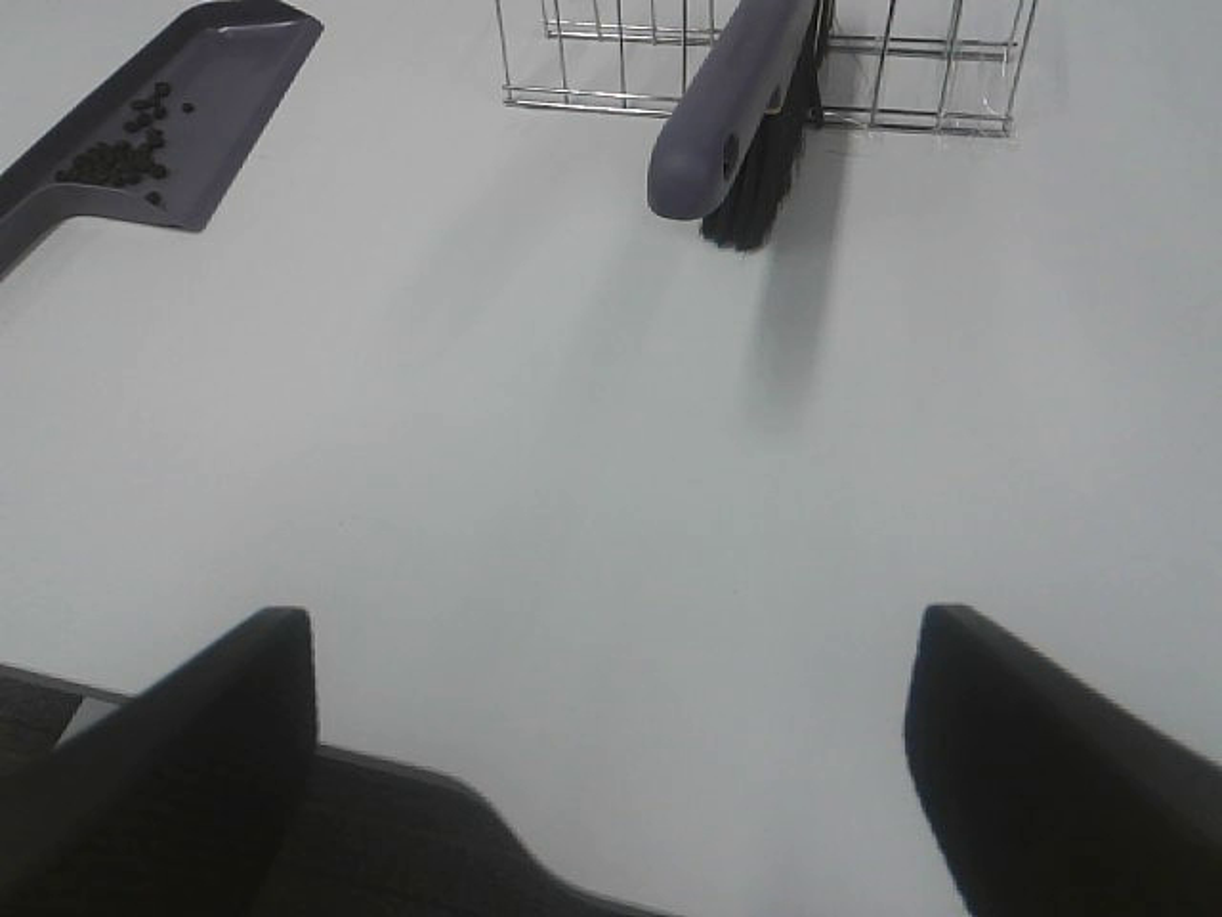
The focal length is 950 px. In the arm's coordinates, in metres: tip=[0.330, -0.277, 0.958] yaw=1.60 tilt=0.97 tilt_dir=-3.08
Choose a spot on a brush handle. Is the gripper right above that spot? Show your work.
Brush handle: pixel (716, 106)
Spot straight below the gripper: below the image
Gap right in the image ≈ 0.038 m
Gap up in the image ≈ 0.242 m
Image right, in the arm's axes = (cos(yaw), sin(yaw)) = (cos(1.60), sin(1.60)) = (-0.029, 1.000)
Image up, in the arm's axes = (-sin(yaw), cos(yaw)) = (-1.000, -0.029)
Move = gap right · image right + gap up · image up = 0.038 · (-0.029, 1.000) + 0.242 · (-1.000, -0.029) = (-0.243, 0.031) m
Target = tip + move = (0.330, -0.277) + (-0.243, 0.031) = (0.087, -0.246) m
Length of the move = √((-0.243)² + 0.031²) = 0.245 m
Lined up (within 0.02 m)? 0.245 ≥ 0.02, so no
